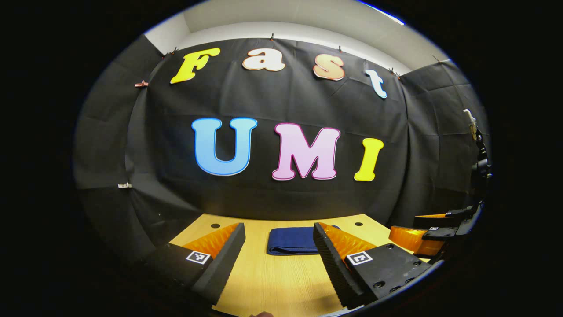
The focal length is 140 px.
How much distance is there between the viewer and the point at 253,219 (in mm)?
743

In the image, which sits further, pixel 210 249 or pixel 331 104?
pixel 331 104

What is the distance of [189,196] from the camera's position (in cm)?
65.5

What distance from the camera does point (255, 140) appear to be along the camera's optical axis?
2.130ft

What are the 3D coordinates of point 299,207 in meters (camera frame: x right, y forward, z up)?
(0.102, 0.745, -0.296)

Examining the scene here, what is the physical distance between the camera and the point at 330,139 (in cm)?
69.1

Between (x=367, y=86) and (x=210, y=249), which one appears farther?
(x=367, y=86)

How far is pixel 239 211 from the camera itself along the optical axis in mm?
717

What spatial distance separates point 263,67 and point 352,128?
0.61m

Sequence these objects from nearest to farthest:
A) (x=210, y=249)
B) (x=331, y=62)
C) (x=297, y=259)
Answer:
(x=210, y=249) < (x=297, y=259) < (x=331, y=62)

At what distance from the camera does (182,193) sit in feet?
2.11

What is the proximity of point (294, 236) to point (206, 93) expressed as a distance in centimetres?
90.7

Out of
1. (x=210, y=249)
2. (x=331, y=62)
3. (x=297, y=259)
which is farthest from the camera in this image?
(x=331, y=62)

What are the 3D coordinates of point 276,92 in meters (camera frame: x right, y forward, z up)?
(-0.023, 0.621, 0.384)

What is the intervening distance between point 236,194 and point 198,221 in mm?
323

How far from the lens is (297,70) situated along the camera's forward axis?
61.1 centimetres

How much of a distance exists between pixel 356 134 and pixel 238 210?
816mm

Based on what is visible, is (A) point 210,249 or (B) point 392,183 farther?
(B) point 392,183

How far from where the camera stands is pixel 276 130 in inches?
25.69

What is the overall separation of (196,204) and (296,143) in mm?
679

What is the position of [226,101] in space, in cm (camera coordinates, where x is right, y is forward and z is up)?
(-26.4, 59.2, 32.9)

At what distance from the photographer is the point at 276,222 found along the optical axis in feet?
2.49

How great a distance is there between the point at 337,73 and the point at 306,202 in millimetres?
870
